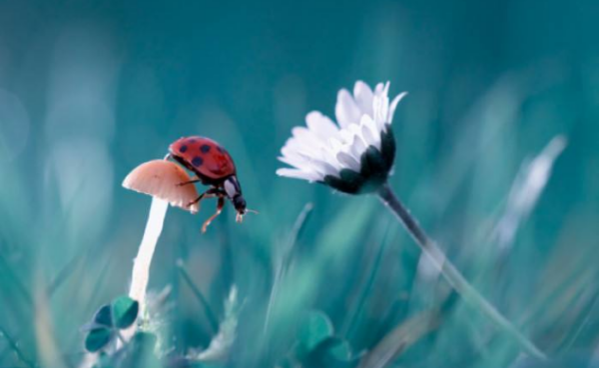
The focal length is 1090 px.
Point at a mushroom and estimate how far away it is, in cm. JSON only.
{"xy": [163, 196], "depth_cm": 9.8}
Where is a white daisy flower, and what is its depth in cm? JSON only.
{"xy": [345, 142], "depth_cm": 10.8}
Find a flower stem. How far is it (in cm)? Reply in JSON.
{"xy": [452, 271], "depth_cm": 9.2}
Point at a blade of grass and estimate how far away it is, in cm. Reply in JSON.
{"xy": [286, 260], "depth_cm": 9.4}
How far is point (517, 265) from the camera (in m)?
0.119
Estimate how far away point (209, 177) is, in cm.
10.5
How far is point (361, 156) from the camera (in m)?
0.105
